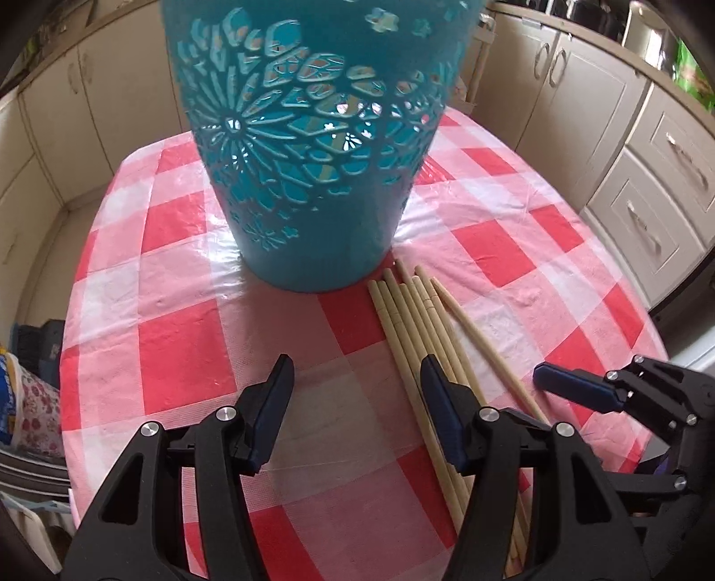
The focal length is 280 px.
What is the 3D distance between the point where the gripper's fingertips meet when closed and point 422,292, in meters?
0.058

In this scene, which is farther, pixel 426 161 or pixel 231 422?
pixel 426 161

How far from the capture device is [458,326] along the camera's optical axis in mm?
148

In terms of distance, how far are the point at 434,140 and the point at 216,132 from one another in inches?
10.75

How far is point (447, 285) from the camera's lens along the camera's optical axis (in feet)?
0.539

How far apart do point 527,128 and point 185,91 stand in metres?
0.960

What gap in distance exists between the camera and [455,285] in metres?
0.165

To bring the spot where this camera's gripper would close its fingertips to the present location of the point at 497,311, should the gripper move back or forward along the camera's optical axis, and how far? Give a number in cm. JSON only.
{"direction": "forward", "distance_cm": 2.6}

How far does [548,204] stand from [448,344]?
8.83 inches

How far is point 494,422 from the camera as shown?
70 mm

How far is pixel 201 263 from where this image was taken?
6.04 inches

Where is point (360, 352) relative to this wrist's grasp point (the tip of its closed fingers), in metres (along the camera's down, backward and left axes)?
(-0.004, -0.005, -0.003)

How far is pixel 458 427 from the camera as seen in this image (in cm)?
7.3

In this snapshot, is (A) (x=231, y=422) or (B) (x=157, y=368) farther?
(B) (x=157, y=368)

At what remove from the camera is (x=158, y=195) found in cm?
18.4

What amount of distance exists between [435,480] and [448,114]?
0.436 m

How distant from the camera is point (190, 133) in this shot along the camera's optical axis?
0.248 m

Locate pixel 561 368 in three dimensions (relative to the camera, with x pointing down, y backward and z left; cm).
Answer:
(4.3, -11.7, -11.4)

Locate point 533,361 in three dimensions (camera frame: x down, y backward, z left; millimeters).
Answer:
(43, -139, -109)

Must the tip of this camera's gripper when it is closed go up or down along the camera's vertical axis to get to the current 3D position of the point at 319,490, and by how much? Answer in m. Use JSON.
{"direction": "down", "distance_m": 0.051}

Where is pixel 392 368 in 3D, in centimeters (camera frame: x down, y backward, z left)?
(3.8, -13.2, -1.8)

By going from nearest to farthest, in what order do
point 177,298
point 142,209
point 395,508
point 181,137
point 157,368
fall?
point 395,508 < point 157,368 < point 177,298 < point 142,209 < point 181,137

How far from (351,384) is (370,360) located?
16 mm

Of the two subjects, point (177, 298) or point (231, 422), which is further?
point (177, 298)

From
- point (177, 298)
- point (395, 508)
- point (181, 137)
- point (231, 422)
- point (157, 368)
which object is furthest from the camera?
point (181, 137)

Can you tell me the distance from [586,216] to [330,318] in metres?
0.779

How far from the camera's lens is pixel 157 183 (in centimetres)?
19.4
